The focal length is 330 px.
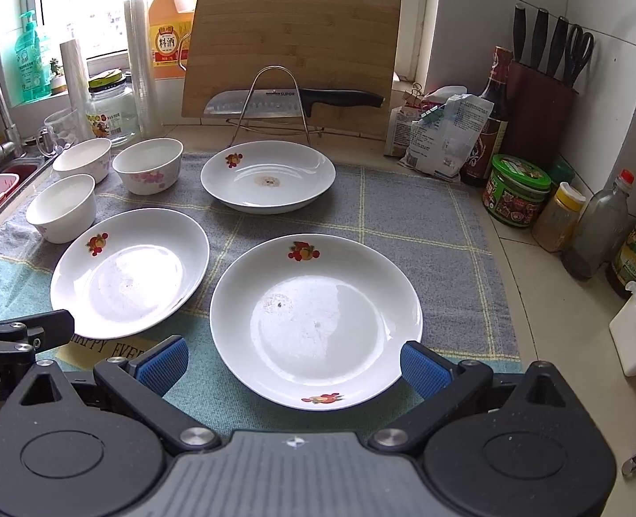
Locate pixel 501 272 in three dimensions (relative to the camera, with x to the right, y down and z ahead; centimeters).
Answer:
(22.9, 1.7, 36.5)

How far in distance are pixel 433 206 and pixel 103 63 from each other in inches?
34.06

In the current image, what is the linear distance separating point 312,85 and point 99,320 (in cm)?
44.6

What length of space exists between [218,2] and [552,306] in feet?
2.257

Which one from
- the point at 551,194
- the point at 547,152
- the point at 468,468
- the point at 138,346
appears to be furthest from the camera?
the point at 547,152

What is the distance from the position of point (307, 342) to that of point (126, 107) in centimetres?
57.9

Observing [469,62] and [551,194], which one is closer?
[551,194]

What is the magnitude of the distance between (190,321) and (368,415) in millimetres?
180

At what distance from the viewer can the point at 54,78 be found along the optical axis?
56.6 centimetres

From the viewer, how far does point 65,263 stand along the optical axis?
29.0 centimetres

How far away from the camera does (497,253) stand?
0.390 m

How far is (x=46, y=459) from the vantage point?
35 millimetres

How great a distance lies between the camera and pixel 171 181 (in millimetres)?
430

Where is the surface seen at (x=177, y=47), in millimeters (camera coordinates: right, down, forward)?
(-267, -420, 510)

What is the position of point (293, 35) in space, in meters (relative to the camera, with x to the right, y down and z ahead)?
(-0.033, -0.362, 0.447)

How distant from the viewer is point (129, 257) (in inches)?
13.12

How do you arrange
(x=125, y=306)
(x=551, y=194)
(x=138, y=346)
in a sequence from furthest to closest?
1. (x=551, y=194)
2. (x=125, y=306)
3. (x=138, y=346)

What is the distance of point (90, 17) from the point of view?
0.545m

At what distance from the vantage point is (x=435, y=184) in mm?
493

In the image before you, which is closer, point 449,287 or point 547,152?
point 449,287

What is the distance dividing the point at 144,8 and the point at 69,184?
1.140ft

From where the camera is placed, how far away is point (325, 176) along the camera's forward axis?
438mm

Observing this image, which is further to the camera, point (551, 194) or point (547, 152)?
point (547, 152)
